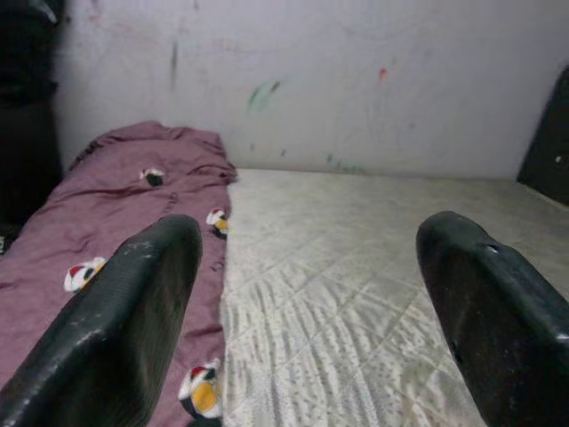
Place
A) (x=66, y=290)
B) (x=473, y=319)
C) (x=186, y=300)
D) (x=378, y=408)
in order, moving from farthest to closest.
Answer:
(x=66, y=290) → (x=378, y=408) → (x=186, y=300) → (x=473, y=319)

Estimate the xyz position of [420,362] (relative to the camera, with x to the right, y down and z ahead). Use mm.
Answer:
(222, 249, 599)

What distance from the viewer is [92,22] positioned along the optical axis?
1.074 metres

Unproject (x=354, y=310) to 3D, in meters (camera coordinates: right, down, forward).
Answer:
(0.130, 0.187, 0.693)

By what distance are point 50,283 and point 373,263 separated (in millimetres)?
666

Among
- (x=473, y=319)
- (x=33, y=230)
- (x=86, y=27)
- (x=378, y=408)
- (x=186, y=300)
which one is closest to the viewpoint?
(x=473, y=319)

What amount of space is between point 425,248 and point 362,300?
2.151 ft

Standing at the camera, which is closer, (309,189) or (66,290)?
(66,290)

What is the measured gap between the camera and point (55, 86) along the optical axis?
1092 mm

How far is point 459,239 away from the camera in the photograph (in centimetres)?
8.5

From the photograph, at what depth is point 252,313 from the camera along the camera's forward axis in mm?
661

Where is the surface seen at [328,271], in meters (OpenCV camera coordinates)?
(0.092, 0.129, 0.800)

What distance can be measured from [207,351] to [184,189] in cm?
55.7

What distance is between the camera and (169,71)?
116.6 cm

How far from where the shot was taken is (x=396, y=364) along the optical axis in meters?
0.590

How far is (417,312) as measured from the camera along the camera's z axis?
71.0cm

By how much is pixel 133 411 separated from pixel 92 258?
75.3 cm

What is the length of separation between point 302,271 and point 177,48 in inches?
32.90

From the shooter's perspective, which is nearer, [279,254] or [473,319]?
[473,319]

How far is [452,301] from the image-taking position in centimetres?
8.4

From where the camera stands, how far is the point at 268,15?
1.145 meters

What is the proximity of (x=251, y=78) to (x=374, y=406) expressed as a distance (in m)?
1.044

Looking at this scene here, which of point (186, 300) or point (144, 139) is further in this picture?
point (144, 139)
